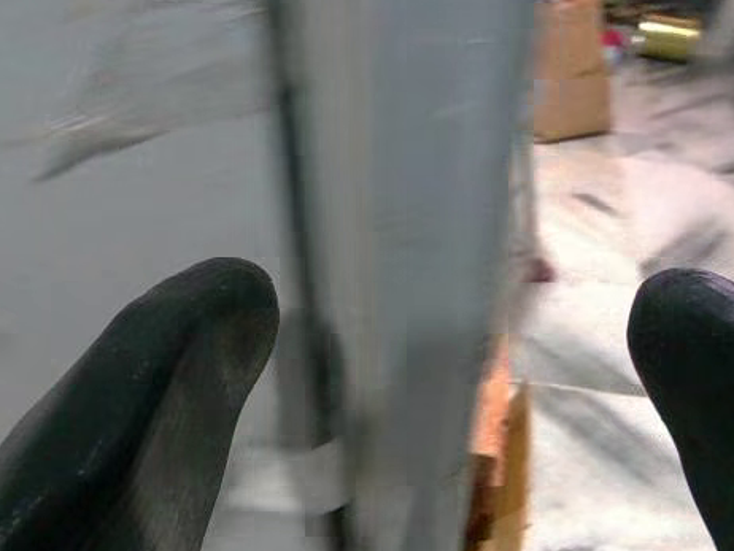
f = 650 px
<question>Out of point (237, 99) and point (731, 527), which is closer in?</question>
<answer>Point (731, 527)</answer>
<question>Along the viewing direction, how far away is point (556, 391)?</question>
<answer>1015 mm</answer>
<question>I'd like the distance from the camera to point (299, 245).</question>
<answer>130 mm</answer>
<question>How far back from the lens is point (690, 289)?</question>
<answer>81 mm</answer>
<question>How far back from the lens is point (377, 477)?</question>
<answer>170 mm</answer>
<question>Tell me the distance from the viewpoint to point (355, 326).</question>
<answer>135 mm</answer>
